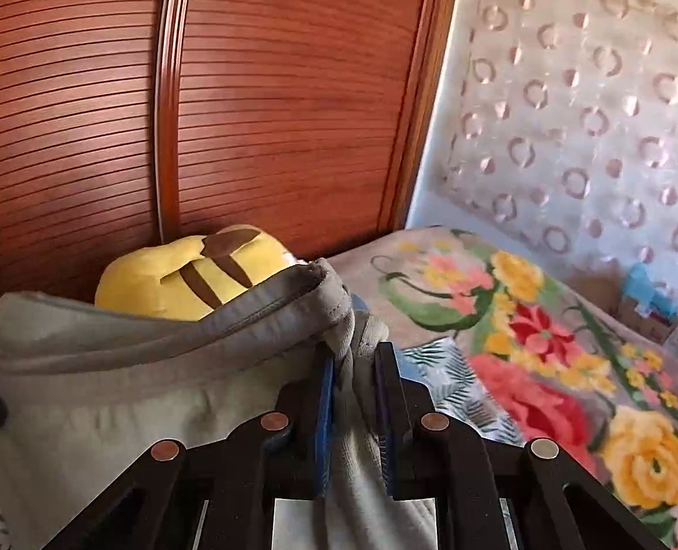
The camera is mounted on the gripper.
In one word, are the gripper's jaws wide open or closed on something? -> Closed
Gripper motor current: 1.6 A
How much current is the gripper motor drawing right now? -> The gripper motor is drawing 1.6 A.
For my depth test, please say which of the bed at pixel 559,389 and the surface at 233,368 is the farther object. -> The bed at pixel 559,389
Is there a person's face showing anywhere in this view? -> No, there isn't
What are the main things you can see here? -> Grey cloth, yellow plush item, floral blanket, wooden panels, patterned curtain
